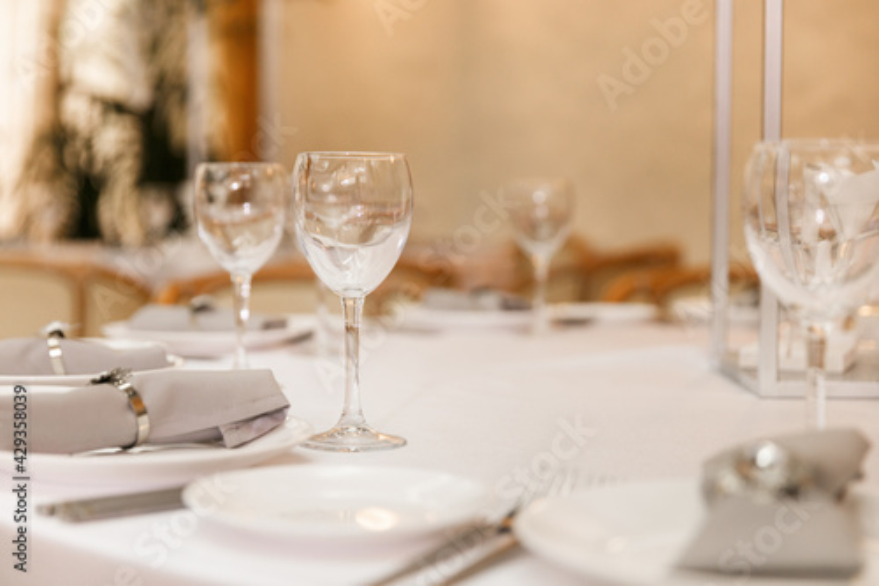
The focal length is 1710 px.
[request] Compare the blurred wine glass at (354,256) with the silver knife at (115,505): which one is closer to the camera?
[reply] silver knife
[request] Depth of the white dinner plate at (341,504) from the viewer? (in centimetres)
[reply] 92.5
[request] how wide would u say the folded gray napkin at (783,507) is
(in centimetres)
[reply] 9.7
